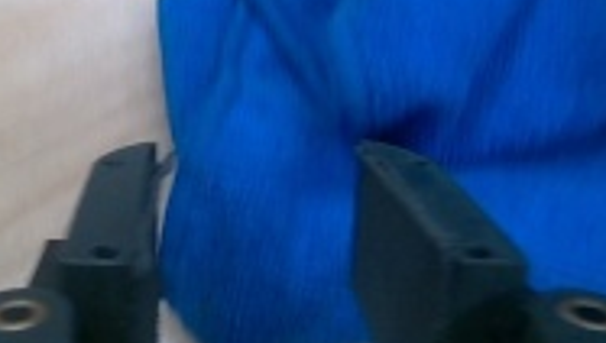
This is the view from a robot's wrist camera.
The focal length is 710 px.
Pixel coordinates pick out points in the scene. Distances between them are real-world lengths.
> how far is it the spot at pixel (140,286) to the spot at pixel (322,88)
7.1 cm
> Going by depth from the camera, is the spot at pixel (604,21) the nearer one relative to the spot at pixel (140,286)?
no
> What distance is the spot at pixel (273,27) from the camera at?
15.2 cm
